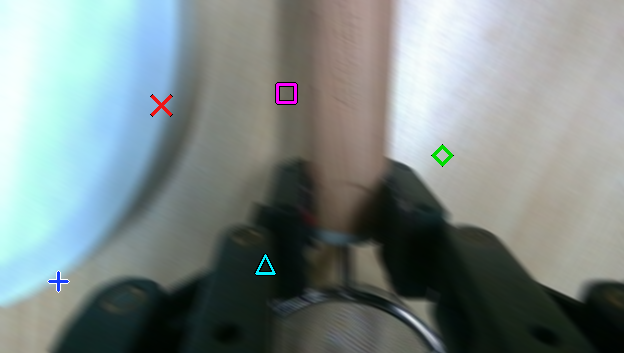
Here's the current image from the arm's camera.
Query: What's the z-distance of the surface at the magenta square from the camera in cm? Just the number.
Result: 11.0
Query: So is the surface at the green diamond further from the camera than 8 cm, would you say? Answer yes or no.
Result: yes
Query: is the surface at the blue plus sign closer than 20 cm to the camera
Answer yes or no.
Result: yes
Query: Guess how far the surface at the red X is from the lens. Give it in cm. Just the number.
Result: 9.8
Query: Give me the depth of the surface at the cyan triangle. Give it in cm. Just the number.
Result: 6.3
